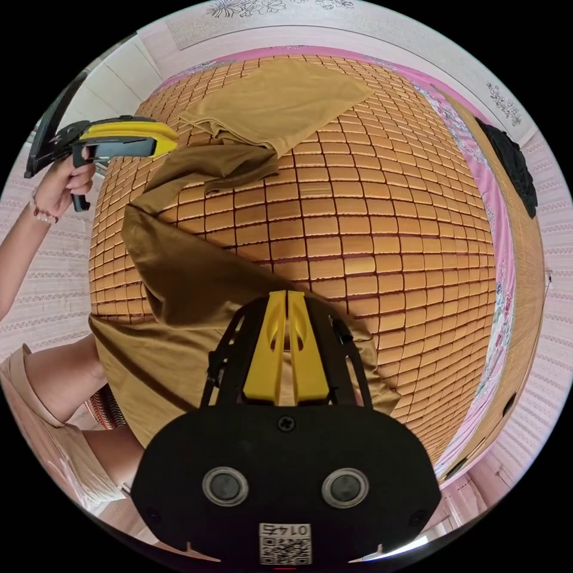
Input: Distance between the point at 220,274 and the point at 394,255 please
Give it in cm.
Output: Looks like 20.7 centimeters.
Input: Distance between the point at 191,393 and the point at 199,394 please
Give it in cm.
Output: Looks like 1.3 centimeters.
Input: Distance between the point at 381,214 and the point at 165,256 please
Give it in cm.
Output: Looks like 27.7 centimeters.
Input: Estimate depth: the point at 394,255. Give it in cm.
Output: About 17.7 centimeters.
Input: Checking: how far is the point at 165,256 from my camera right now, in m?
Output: I'd estimate 0.183 meters.
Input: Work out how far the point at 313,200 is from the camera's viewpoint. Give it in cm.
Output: Around 17.5 centimeters.
